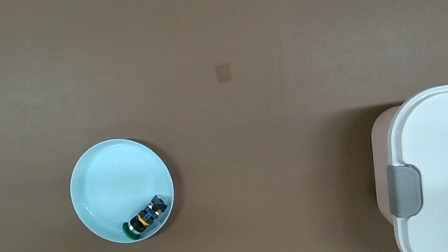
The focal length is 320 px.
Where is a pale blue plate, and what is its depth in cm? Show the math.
Position in the image: (118, 175)
Endpoints: (84, 153), (159, 228)
Span in pixels = sqrt((159 - 84)^2 + (228 - 153)^2) = 106 px
Real span ≈ 18.4 cm
Distance = focal length * real span / span in pixels = 320 * 18.4 / 106 = 55.5 cm
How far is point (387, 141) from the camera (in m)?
0.394
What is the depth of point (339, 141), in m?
0.537
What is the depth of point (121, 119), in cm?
56.1
